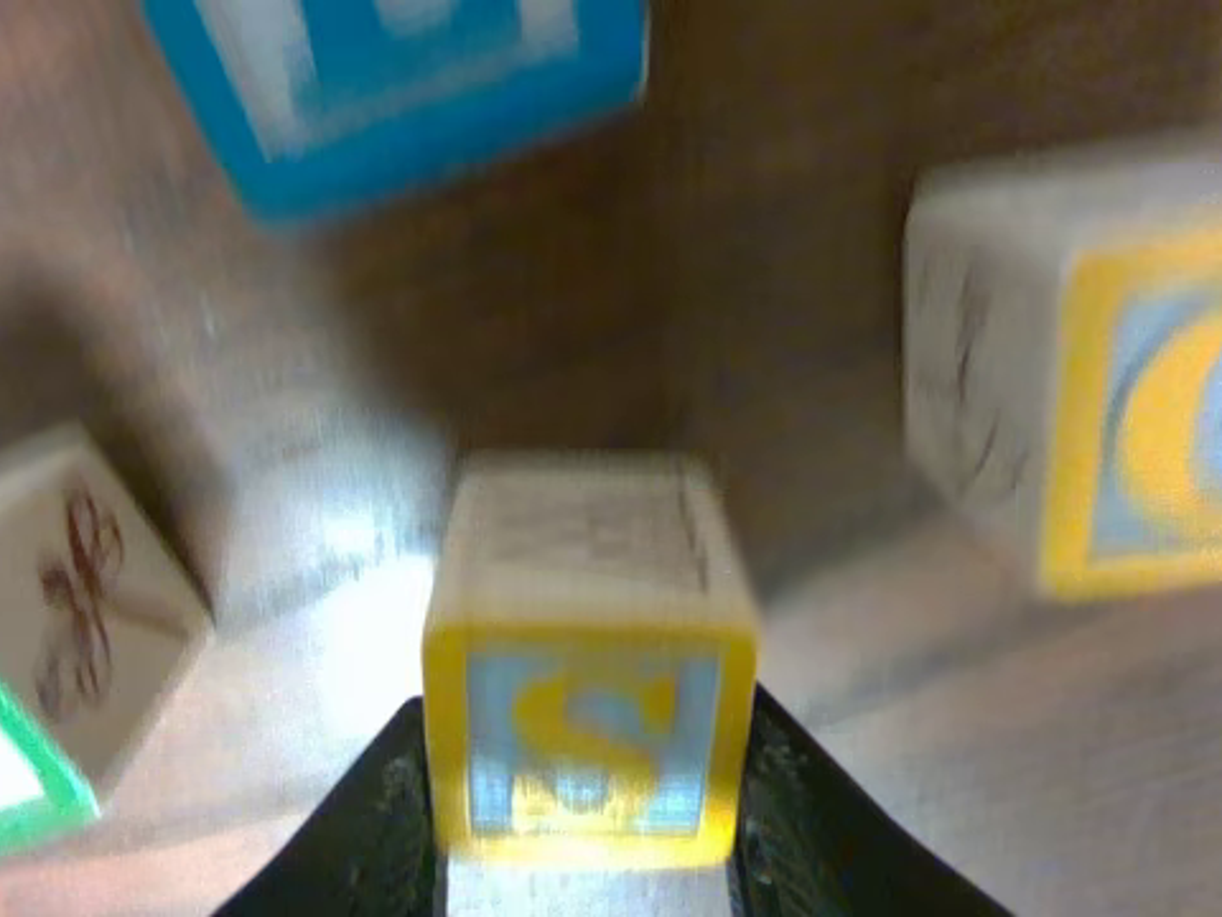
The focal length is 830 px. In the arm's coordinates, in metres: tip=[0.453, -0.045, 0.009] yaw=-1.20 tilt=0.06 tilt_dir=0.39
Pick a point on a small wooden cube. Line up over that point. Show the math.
Small wooden cube: pixel (586, 648)
Going straight down, the gripper lands at: (558, 757)
Gap right in the picture ≈ 0.003 m
Gap up in the picture ≈ 0.024 m
Picture right, in the arm's axes = (cos(yaw), sin(yaw)) = (cos(-1.20), sin(-1.20)) = (0.362, -0.932)
Picture up, in the arm's axes = (-sin(yaw), cos(yaw)) = (0.932, 0.362)
Move = gap right × picture right + gap up × picture up = 0.003 × (0.362, -0.932) + 0.024 × (0.932, 0.362) = (0.023, 0.006) m
New position = tip + move = (0.453, -0.045) + (0.023, 0.006) = (0.476, -0.039) m
Distance to move = √(0.023² + 0.006²) = 0.024 m
Lined up to begin with (within 0.02 m)? 0.024 ≥ 0.02, so no
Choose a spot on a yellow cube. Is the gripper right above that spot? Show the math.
Yellow cube: pixel (1146, 284)
Going straight down, the gripper lands at: (558, 757)
Gap right in the picture ≈ 0.042 m
Gap up in the picture ≈ 0.056 m
Picture right, in the arm's axes = (cos(yaw), sin(yaw)) = (cos(-1.20), sin(-1.20)) = (0.362, -0.932)
Picture up, in the arm's axes = (-sin(yaw), cos(yaw)) = (0.932, 0.362)
Move = gap right × picture right + gap up × picture up = 0.042 × (0.362, -0.932) + 0.056 × (0.932, 0.362) = (0.067, -0.019) m
New position = tip + move = (0.453, -0.045) + (0.067, -0.019) = (0.520, -0.064) m
Distance to move = √(0.067² + (-0.019)²) = 0.070 m
Lined up (within 0.02 m)? 0.070 ≥ 0.02, so no
